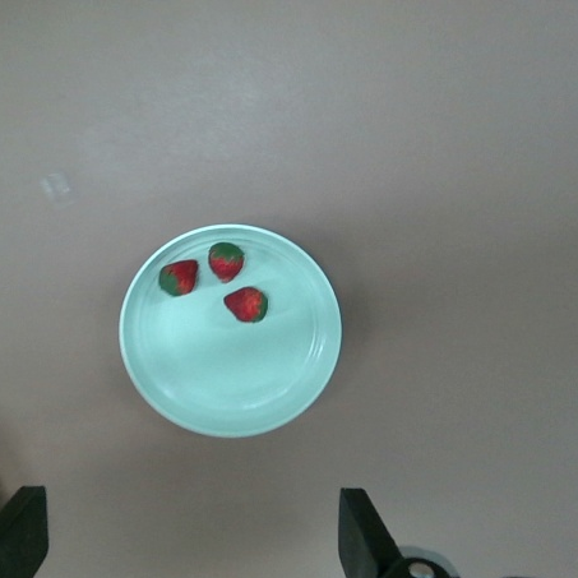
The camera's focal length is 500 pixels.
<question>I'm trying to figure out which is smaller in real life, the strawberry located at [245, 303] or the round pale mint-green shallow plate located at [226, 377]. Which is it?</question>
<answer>strawberry</answer>
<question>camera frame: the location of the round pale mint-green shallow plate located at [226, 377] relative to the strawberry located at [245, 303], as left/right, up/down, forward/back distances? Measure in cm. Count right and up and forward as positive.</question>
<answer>-1.7, -7.0, +4.4</answer>
